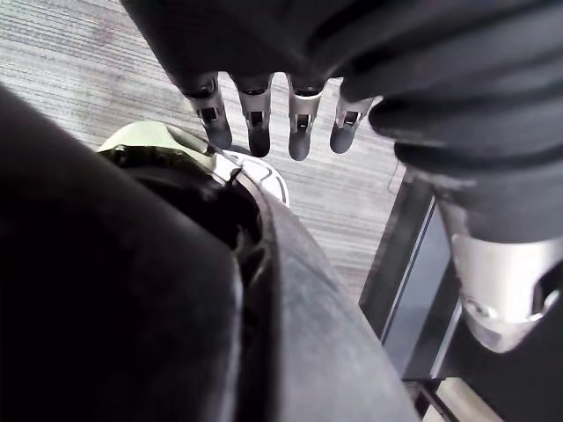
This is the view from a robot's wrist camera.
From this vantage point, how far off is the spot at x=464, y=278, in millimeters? 94 millimeters
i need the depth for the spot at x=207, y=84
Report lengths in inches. 4.3 inches
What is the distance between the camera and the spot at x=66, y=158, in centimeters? 4.9 centimeters
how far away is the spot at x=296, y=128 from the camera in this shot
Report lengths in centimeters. 15.6 centimeters
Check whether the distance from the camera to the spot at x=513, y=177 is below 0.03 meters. nope
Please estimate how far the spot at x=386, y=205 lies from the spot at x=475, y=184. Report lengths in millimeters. 680 millimeters
